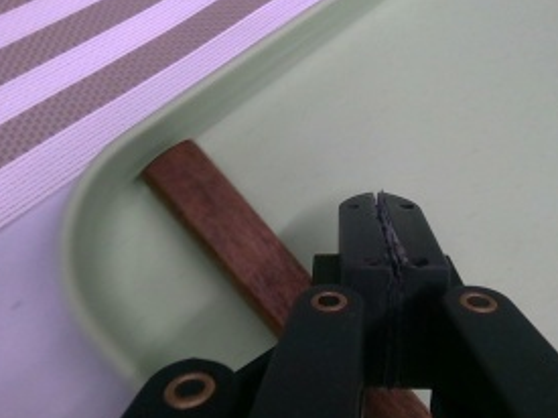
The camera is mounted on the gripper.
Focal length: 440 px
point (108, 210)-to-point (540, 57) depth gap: 34 mm
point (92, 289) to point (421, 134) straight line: 98 mm
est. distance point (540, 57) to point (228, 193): 123 mm
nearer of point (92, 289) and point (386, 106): point (92, 289)
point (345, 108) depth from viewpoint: 134 mm
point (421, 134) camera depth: 132 mm
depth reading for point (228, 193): 119 mm
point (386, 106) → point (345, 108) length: 13 mm
